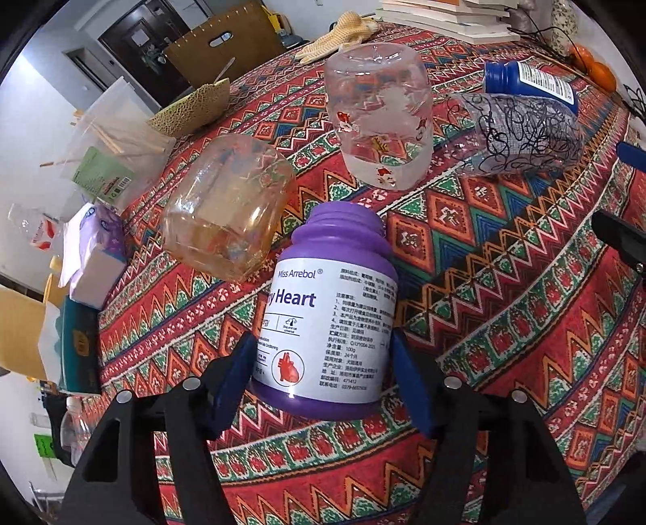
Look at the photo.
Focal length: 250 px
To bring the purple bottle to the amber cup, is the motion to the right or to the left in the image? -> left
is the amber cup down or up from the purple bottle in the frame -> up
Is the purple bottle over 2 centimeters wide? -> yes
